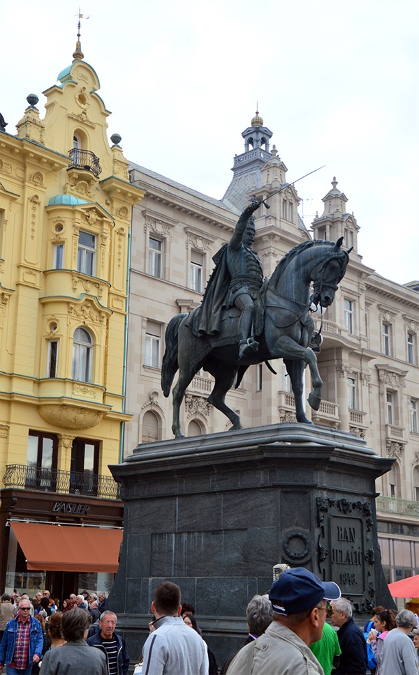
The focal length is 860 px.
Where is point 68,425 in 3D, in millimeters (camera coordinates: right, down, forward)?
(-5209, 3244, 31828)

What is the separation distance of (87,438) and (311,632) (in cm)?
2982

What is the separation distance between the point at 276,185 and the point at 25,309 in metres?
15.3

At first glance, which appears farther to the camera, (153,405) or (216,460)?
(153,405)

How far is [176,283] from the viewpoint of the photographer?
37531mm

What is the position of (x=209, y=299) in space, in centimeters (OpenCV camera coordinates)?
(-1, -62, 1405)

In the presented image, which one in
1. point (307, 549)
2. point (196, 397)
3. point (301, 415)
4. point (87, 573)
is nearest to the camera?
point (307, 549)

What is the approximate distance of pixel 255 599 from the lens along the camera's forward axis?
5.98 m

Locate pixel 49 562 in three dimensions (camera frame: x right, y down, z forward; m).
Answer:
(-5.22, 7.33, 27.98)

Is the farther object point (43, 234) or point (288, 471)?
point (43, 234)

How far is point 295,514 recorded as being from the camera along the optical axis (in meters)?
11.5

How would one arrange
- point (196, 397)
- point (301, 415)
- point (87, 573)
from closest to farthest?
point (301, 415) → point (87, 573) → point (196, 397)

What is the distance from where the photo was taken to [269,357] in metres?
13.6

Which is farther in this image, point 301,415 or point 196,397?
point 196,397

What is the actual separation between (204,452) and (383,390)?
36.0 metres

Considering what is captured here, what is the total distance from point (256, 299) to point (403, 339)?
126 ft

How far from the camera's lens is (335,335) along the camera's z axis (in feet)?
141

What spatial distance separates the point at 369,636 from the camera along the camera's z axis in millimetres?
10789

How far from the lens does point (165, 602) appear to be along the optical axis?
572 centimetres

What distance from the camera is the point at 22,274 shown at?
3181 centimetres

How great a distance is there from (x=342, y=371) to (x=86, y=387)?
16.1 m

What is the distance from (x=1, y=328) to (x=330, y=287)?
20102 mm

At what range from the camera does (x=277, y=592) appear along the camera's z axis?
3699 mm
